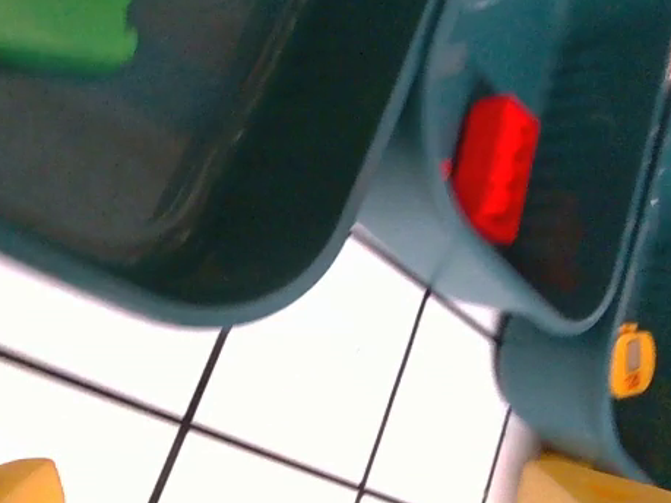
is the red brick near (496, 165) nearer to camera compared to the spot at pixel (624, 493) no
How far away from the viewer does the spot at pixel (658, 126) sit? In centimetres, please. approximately 32.3 centimetres
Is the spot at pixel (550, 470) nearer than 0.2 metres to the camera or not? yes
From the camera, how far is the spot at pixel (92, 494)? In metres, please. approximately 0.176 metres
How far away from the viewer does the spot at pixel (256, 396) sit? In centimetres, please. approximately 22.0 centimetres
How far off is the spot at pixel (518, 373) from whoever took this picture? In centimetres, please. approximately 31.3 centimetres
